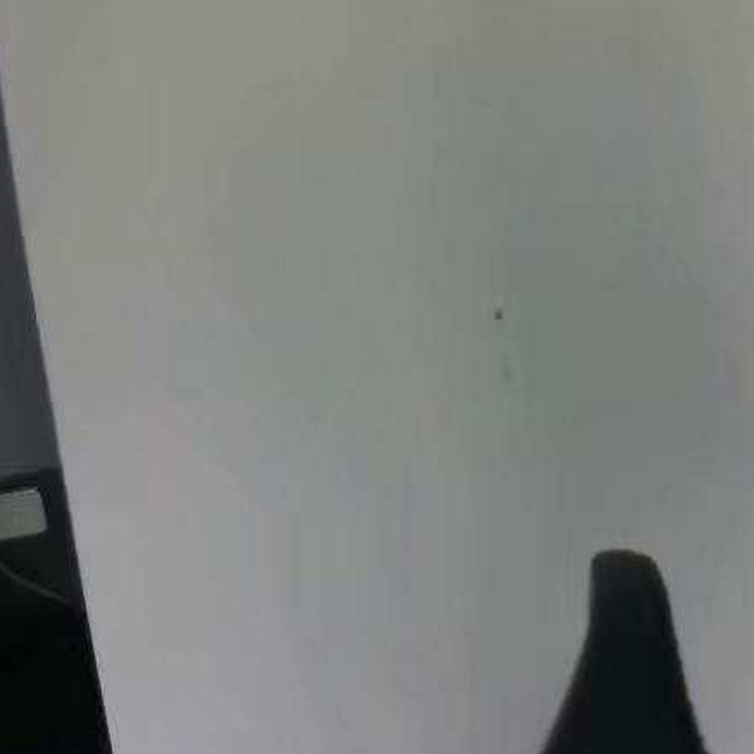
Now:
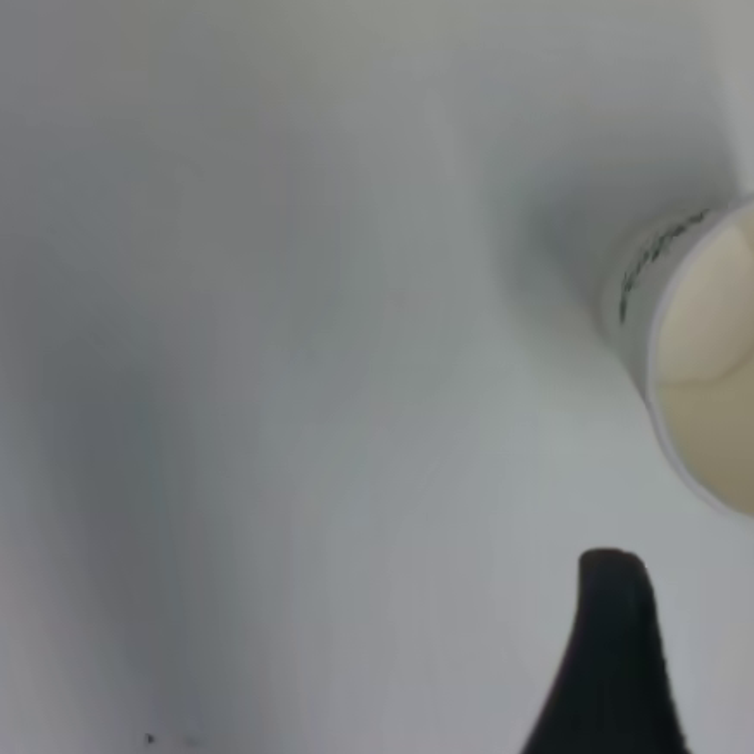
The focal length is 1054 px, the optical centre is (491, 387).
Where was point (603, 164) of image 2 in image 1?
out of view
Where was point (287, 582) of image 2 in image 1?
[654, 188]
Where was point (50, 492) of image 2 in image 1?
[473, 83]
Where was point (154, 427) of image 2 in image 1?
[563, 28]
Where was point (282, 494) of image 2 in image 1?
[662, 100]
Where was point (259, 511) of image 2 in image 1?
[639, 115]
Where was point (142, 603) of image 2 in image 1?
[528, 194]
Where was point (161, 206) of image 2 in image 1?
out of view
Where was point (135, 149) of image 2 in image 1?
out of view
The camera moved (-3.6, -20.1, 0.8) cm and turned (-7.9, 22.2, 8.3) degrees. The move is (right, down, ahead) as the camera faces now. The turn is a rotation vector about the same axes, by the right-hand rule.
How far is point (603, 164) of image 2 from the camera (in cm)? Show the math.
In image 1: out of view, so can't triangulate
Estimated depth ~ 35.9 cm
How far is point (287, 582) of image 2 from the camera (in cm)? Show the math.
In image 1: (654, 188)
Lens distortion: small
Without the rotation = (654, 188) rotated by (7.9, -22.2, -8.3) degrees = (195, 33)
Parallax in y = 33 - 582 = -549 px
Pixels from centre = 33 - 387 = -354 px
Depth = (focal length * move down - pixels from centre * move ahead) / parallax = (1054 * (-20.1) - (-354) * 0.8) / (-549) = (-21185.4 - (-283.2)) / (-549) = -20902.2 / (-549) = 38.1 cm
